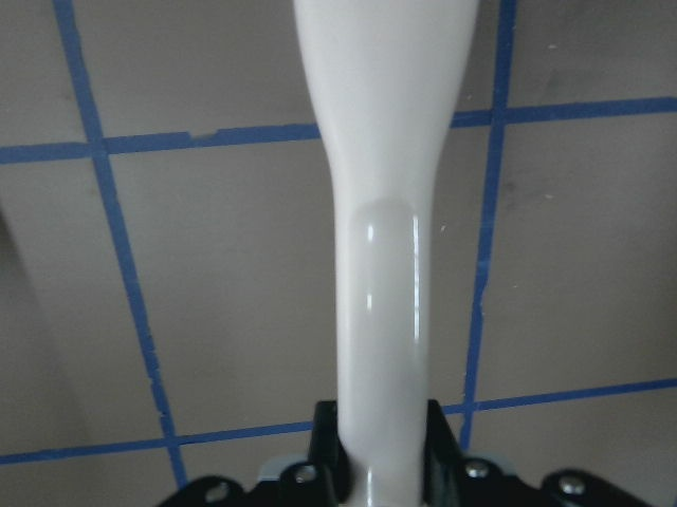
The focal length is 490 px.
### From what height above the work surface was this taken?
30.3 cm

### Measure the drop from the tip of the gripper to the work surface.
18.6 cm

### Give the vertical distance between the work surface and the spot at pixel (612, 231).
0.0 cm

